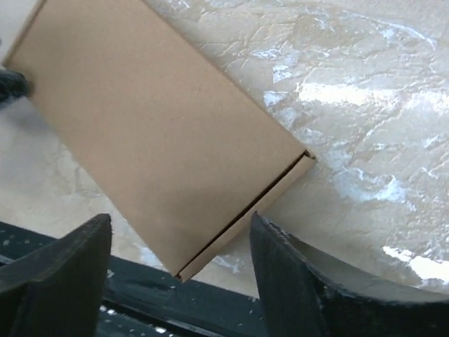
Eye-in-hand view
What's the straight-line gap from fingertip to the paper box at 160,115? [inches] Digits only. 2.3
